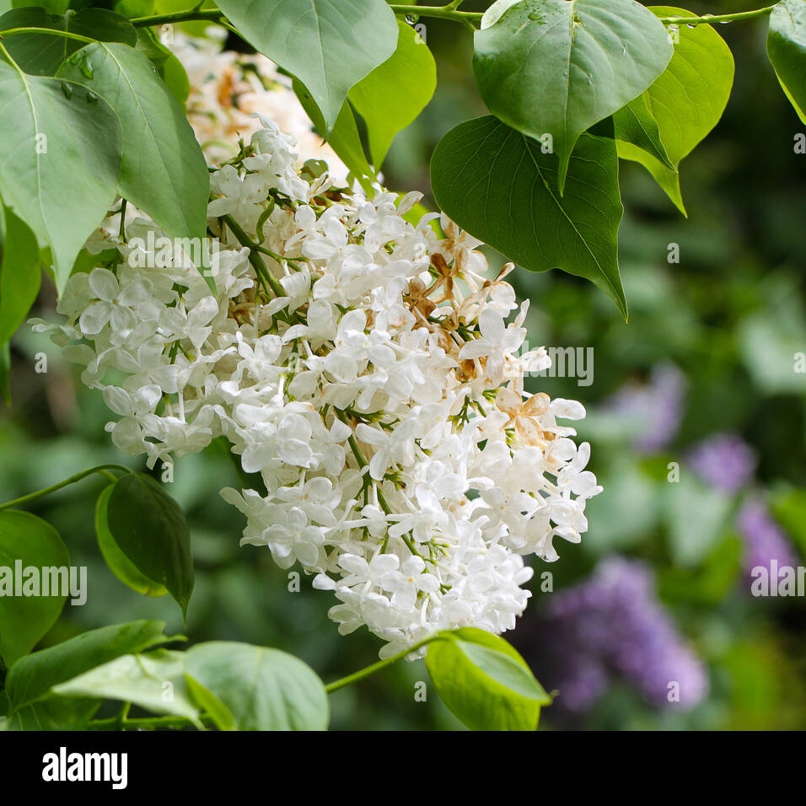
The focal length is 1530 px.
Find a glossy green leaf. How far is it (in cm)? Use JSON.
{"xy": [684, 100], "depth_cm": 43.9}
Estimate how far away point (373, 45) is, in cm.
39.2
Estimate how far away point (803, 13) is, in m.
0.416
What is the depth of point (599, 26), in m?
0.395
